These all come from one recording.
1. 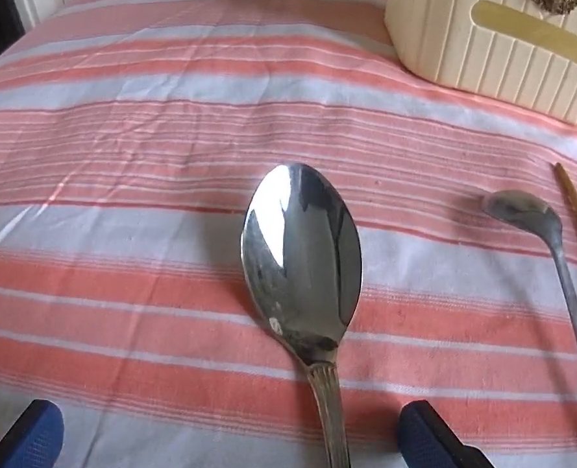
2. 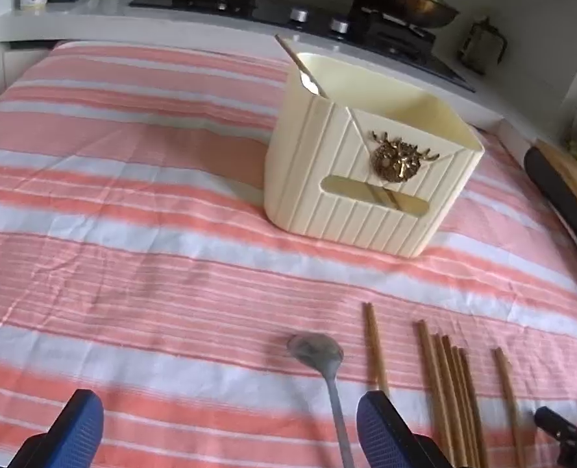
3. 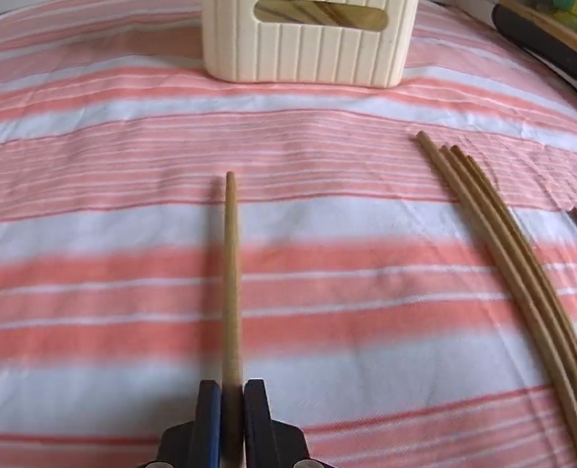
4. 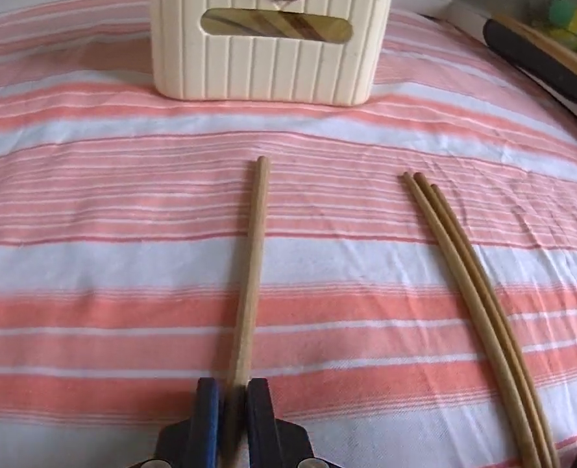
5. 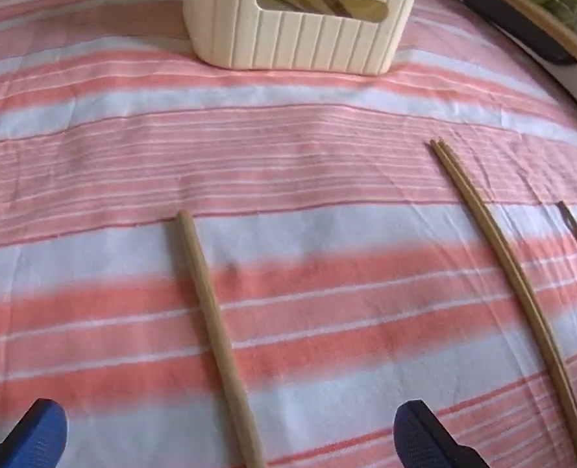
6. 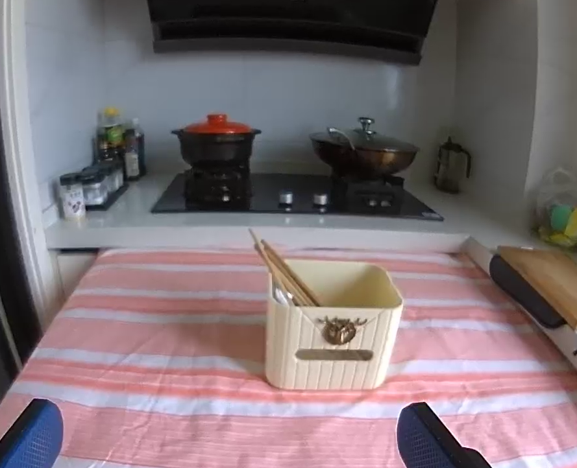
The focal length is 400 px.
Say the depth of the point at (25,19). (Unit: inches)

25.7 inches

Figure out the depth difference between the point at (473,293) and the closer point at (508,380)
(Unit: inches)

10.0 inches

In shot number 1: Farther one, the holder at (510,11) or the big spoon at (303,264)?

The holder

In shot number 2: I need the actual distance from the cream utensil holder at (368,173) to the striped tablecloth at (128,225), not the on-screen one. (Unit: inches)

7.5 inches

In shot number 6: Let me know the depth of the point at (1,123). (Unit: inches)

25.9 inches

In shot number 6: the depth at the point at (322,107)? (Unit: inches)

54.0 inches

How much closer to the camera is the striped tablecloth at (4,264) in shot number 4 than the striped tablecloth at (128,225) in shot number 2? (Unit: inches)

6.2 inches

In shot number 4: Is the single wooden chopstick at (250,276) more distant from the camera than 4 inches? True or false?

True

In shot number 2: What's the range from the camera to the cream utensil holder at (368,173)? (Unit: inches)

12.1 inches

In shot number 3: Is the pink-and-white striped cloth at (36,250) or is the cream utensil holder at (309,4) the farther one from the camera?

The cream utensil holder

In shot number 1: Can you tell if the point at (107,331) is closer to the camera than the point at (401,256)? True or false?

True

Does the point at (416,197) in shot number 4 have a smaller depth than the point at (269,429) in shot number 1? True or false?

False

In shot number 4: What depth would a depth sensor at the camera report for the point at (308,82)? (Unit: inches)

10.4 inches

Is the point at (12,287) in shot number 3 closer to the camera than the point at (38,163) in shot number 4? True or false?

True

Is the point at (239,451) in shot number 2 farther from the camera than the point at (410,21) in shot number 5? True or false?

False

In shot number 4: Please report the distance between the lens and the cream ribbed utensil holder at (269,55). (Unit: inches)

9.7 inches

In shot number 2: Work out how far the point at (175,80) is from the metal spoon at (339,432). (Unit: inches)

19.2 inches

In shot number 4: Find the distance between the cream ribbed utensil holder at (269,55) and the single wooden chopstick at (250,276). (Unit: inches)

6.4 inches

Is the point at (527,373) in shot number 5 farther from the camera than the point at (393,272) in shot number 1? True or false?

True

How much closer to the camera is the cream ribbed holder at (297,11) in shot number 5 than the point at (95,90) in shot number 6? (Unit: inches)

35.6 inches

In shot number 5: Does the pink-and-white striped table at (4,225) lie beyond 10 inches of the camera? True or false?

False

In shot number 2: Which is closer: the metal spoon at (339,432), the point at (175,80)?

The metal spoon at (339,432)

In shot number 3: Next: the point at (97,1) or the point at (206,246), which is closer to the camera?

The point at (206,246)

